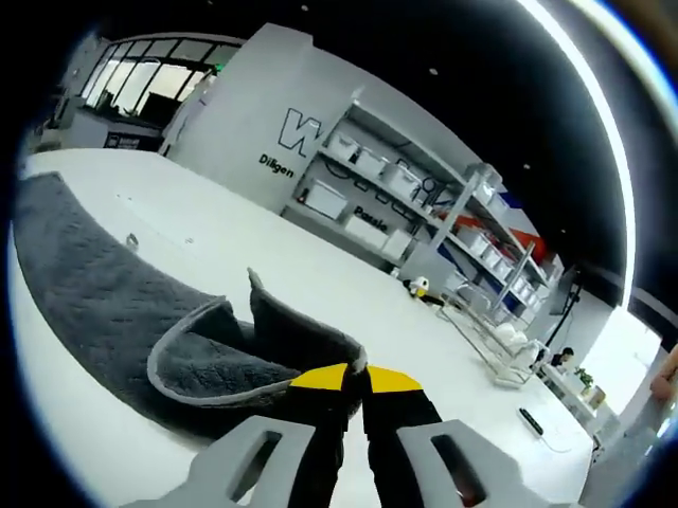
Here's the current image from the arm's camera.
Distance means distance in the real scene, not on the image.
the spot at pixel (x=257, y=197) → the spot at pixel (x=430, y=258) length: 202 cm
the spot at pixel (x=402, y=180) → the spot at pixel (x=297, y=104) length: 153 cm
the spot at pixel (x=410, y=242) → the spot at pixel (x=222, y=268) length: 239 cm
